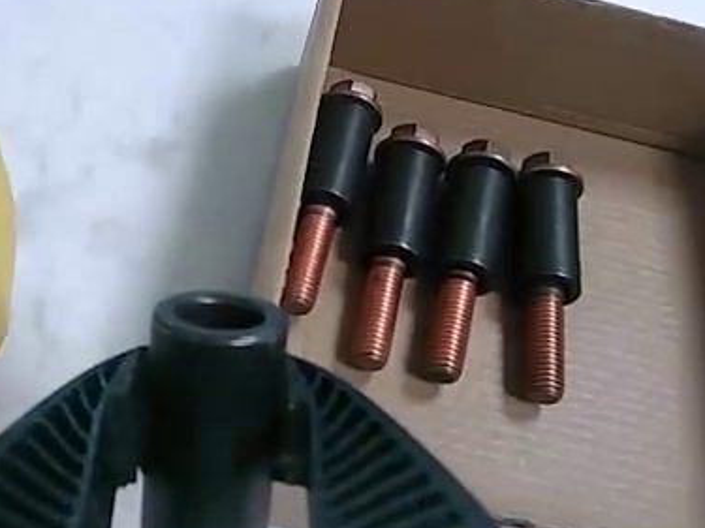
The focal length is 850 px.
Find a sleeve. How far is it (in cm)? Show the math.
Location: (215, 444)
Edge pixels: (143, 432), (284, 432)
Apparent span = 284 - 143 = 141 px
Actual span: about 2.1 cm
Distance = focal length * actual span / apparent span = 850 * 2.1 / 141 = 12.7 cm
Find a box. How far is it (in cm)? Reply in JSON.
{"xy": [532, 42], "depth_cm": 24.9}
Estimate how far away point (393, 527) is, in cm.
9.2
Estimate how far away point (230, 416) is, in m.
0.119
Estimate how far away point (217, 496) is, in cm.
12.3
